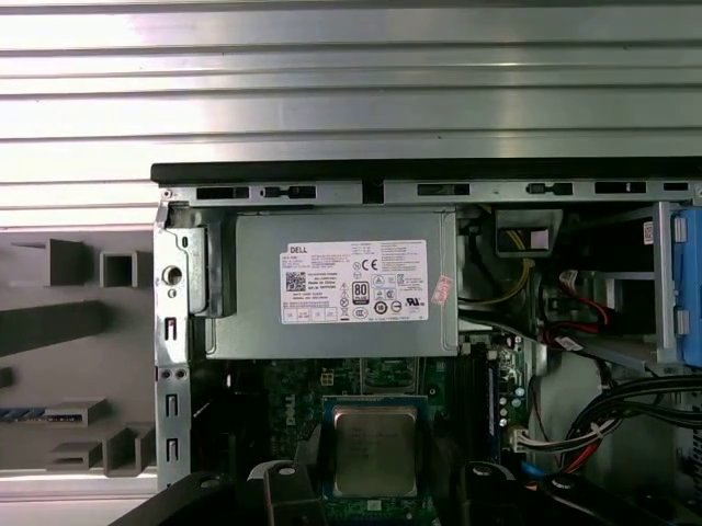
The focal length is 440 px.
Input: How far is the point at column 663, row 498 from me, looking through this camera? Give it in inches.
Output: 14.2 inches
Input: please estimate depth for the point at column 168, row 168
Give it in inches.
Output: 8.5 inches
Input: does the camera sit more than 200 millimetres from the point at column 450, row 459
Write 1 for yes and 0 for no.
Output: 0
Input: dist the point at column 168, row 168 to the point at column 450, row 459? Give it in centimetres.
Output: 18.3 centimetres
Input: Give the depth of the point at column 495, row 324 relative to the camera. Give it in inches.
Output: 14.5 inches
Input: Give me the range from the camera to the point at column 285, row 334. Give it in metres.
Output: 0.230 metres
